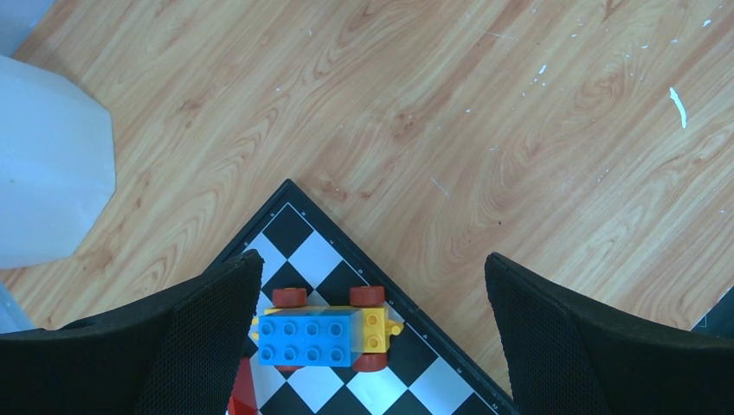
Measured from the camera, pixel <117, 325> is 7 cm away.
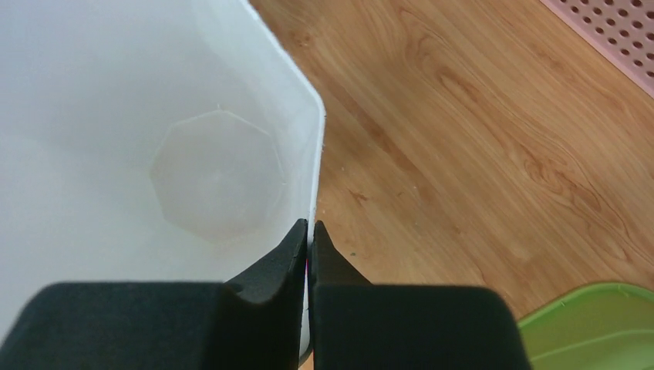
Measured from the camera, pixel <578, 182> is 33 cm away.
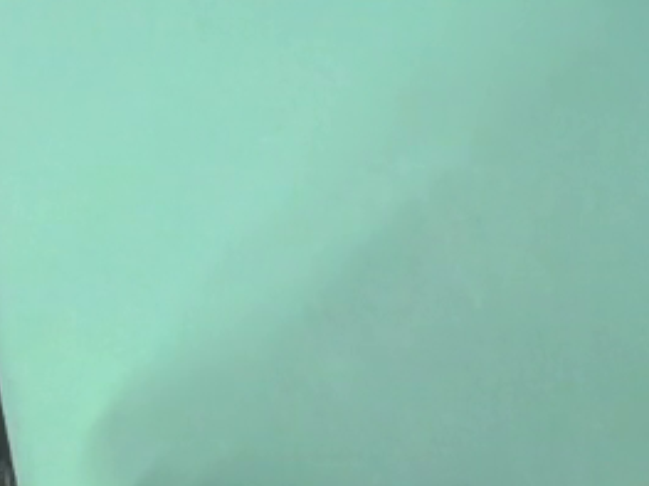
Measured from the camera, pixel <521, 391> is 12 cm away.
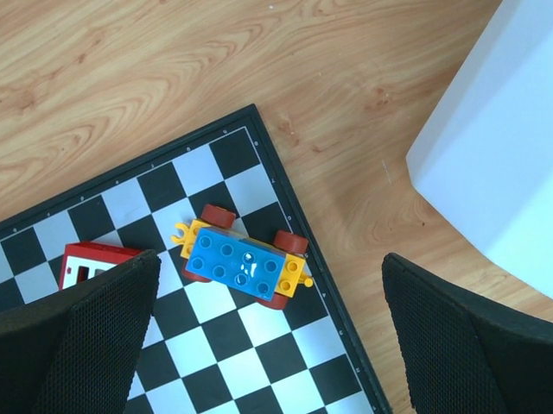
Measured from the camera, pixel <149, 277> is 13 cm away.
